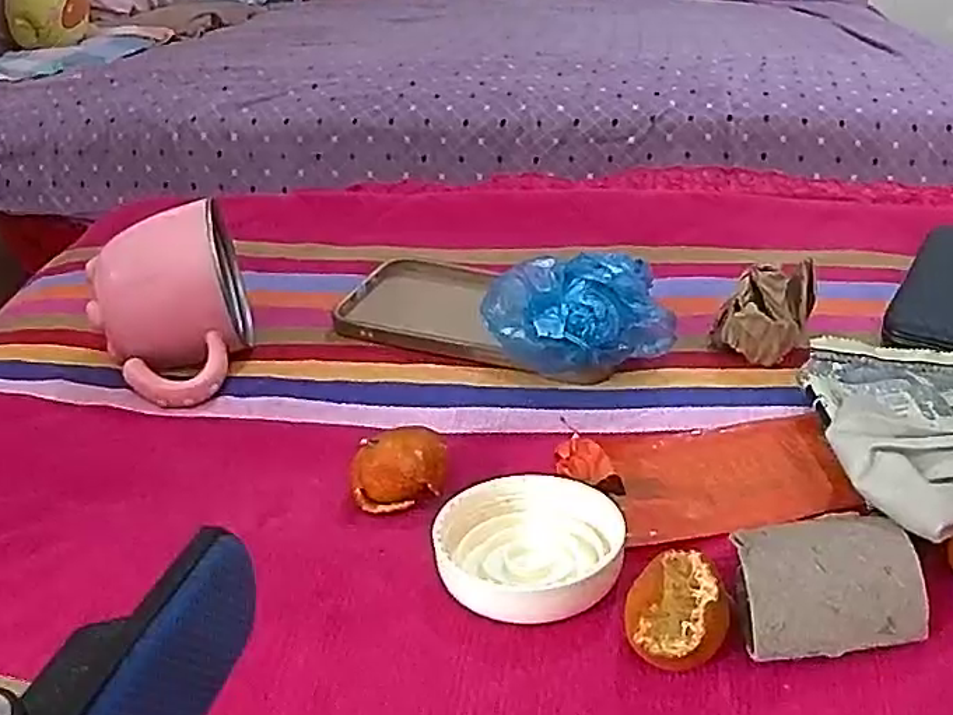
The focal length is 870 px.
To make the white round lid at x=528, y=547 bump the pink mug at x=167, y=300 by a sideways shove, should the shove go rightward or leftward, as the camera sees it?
Leftward.

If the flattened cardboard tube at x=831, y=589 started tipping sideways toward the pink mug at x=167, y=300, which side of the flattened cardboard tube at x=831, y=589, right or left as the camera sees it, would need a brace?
Left.

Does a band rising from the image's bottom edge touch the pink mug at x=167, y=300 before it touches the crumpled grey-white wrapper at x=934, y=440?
No.

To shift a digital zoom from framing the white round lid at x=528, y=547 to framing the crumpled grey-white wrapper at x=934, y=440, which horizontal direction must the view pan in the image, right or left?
Right.

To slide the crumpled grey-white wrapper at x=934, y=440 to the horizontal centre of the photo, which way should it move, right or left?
Left.

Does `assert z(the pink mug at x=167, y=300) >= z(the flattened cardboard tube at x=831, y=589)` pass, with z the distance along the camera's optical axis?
Yes.

